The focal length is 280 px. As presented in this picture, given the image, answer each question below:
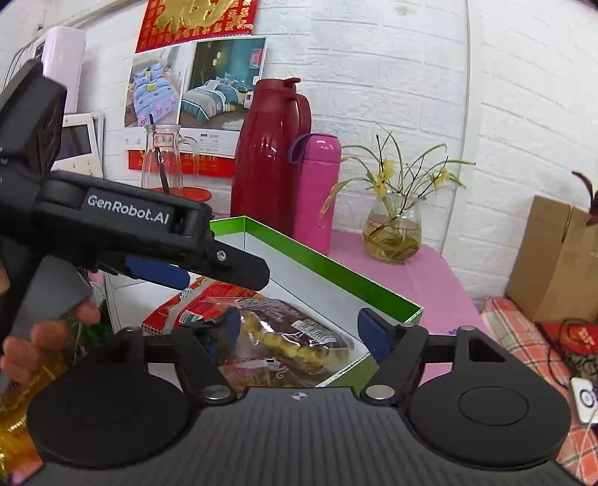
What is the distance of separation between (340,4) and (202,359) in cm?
66.5

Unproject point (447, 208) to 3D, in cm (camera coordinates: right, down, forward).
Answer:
(31.1, -7.3, 53.3)

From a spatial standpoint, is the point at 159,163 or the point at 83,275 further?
the point at 159,163

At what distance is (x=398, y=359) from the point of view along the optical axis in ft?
0.23

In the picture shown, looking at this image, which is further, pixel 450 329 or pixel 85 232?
pixel 450 329

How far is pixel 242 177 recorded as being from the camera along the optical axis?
0.49m

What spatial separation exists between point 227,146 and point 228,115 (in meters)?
0.07

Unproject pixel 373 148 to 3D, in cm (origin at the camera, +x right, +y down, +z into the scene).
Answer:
(14.8, -19.2, 53.1)

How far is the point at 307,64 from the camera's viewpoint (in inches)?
19.61

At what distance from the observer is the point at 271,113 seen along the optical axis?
1.477 feet

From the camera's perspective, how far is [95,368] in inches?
2.11

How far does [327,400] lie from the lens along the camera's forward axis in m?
0.05

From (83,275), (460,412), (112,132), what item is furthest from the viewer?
(112,132)

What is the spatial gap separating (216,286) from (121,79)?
0.73 m

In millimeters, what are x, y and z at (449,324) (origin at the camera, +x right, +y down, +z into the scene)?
(183, 100, 297)

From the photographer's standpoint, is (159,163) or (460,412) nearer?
(460,412)

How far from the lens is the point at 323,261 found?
0.29 meters

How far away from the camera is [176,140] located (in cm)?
49.0

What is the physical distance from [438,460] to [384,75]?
599 mm

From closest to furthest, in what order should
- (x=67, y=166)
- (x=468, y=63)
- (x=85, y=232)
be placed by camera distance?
(x=85, y=232) → (x=468, y=63) → (x=67, y=166)

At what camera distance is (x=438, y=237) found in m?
0.56

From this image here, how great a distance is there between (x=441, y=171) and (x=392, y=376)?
48.0 cm

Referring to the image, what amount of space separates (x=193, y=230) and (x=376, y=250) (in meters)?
0.41
